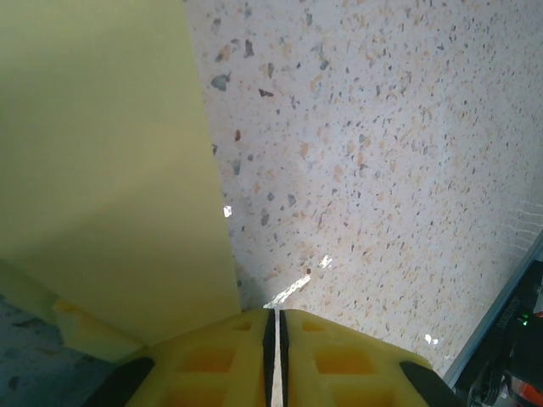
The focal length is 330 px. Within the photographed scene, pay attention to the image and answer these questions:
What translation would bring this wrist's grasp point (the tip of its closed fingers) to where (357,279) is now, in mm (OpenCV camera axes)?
(31, -6, 30)

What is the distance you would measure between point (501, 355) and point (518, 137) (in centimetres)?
20.9

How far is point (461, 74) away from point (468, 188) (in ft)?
0.220

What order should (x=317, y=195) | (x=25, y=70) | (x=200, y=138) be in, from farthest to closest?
(x=317, y=195) → (x=200, y=138) → (x=25, y=70)

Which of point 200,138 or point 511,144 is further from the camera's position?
point 511,144

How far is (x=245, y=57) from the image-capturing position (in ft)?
0.230

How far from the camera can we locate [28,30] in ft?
0.148

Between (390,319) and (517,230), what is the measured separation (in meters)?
0.207

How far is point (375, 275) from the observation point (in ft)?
0.431

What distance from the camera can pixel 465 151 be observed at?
6.37 inches

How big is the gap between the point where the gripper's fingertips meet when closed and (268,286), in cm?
1.1

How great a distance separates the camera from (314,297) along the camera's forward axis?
0.107 meters

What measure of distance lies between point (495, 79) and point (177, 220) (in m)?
0.178

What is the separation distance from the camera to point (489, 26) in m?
0.145

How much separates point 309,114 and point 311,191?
0.021m

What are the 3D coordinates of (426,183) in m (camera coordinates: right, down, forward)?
(0.067, -0.008, 0.142)

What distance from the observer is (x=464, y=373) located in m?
0.271

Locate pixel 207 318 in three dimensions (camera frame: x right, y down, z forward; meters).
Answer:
(-0.015, 0.027, 0.078)

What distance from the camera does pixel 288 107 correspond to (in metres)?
0.081

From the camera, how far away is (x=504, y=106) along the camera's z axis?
18.4 cm

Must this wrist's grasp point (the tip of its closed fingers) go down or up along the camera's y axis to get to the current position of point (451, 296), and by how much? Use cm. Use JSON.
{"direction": "down", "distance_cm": 2.4}

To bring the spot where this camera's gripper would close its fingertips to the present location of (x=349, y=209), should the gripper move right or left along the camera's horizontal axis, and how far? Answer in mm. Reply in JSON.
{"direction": "right", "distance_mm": 24}

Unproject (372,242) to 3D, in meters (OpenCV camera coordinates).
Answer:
(0.038, 0.015, 0.123)

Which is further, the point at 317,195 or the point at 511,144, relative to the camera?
the point at 511,144

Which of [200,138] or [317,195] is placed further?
[317,195]

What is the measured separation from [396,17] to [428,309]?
0.150 meters

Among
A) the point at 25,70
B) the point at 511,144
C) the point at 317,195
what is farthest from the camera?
the point at 511,144
